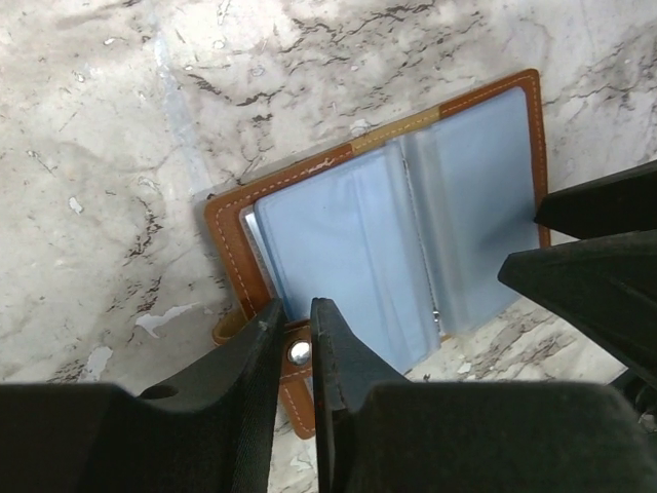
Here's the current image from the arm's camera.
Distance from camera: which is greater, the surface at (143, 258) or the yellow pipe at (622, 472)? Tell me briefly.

I don't see a yellow pipe.

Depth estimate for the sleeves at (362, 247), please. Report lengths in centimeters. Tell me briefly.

That's 16.6 centimeters.

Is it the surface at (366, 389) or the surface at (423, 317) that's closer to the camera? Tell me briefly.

That would be the surface at (366, 389).

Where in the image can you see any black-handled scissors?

I can't see the black-handled scissors here.

